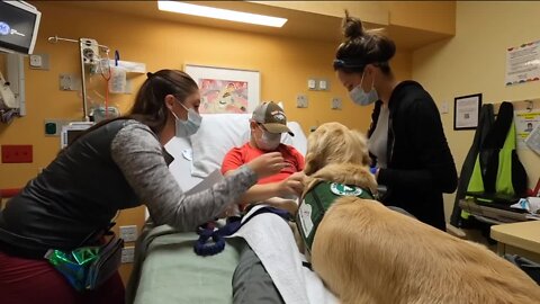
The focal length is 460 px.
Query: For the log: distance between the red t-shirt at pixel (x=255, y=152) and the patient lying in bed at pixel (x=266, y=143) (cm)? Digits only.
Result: 6.7
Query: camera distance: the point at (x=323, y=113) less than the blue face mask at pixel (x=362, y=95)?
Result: no
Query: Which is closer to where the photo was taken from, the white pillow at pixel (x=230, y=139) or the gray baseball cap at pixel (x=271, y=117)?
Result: gray baseball cap
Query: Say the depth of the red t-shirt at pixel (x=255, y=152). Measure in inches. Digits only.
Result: 84.0
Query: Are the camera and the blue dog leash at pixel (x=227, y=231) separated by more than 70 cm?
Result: yes
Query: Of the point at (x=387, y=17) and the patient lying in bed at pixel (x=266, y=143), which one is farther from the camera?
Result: point at (x=387, y=17)
